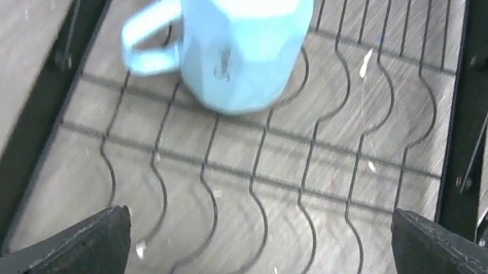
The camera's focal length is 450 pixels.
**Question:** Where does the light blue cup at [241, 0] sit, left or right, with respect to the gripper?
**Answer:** Left

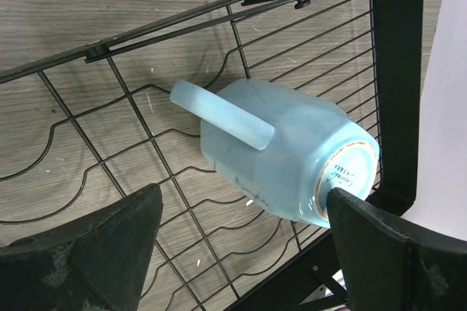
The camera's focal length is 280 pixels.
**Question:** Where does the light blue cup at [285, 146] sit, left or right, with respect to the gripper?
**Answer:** Right

